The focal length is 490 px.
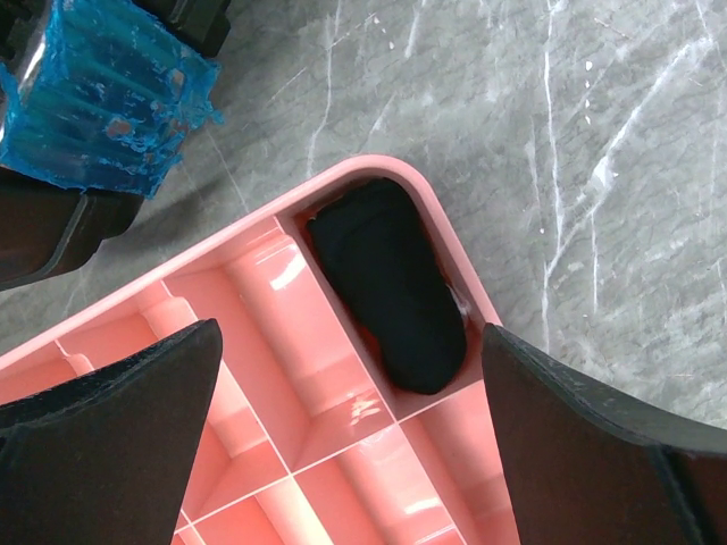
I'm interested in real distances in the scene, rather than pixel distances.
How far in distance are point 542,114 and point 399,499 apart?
250 mm

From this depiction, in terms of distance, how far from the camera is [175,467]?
11.7cm

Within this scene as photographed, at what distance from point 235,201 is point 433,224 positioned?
13.6cm

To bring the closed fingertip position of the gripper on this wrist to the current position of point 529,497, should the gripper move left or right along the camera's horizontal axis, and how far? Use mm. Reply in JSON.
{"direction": "right", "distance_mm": 40}

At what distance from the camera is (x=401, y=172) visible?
204mm

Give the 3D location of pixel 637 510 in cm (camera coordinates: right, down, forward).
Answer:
(3.6, 3.1, 6.3)

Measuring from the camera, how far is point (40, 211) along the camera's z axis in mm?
171

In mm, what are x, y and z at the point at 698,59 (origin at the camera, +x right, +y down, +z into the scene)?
(187, -119, 270)

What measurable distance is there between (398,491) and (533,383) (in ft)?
0.781

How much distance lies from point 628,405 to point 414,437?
0.182m

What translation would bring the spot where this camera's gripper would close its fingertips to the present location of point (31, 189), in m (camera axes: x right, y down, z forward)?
(-0.106, -0.046, 0.014)

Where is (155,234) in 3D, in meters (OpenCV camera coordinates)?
(-0.127, -0.023, 0.300)

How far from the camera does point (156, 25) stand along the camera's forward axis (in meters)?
0.170

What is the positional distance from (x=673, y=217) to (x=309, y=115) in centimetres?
22.0

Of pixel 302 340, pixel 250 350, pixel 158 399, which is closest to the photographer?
pixel 158 399

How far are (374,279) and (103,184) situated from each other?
0.120 meters

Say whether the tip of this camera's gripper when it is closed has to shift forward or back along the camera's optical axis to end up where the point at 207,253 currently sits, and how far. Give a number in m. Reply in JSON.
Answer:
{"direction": "forward", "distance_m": 0.068}

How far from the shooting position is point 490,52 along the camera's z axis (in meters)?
0.275

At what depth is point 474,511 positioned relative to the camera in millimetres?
309

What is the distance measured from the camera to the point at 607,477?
0.070 m

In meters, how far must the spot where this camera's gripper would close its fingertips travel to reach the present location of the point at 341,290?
0.097

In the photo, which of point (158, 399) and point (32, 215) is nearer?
point (158, 399)

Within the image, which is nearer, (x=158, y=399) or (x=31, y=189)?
(x=158, y=399)

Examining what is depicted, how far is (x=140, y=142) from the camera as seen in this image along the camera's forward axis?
0.185 metres

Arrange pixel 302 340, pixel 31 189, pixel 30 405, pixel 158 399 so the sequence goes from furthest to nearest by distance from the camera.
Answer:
pixel 302 340, pixel 31 189, pixel 158 399, pixel 30 405

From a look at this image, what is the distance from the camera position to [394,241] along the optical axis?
9.09 inches
